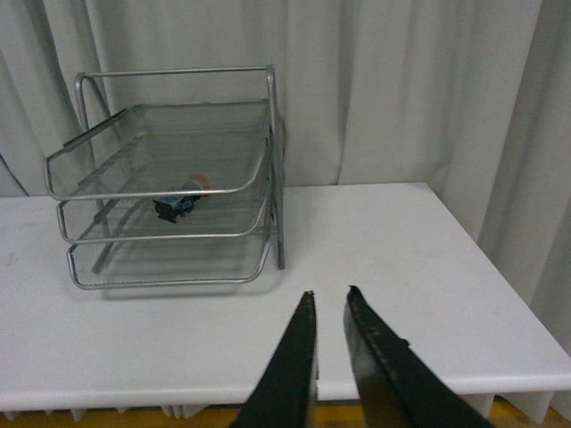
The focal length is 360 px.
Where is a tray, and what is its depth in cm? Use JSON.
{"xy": [153, 151], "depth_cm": 69.2}
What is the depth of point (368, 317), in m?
0.085
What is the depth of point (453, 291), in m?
0.490
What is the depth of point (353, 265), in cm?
54.6
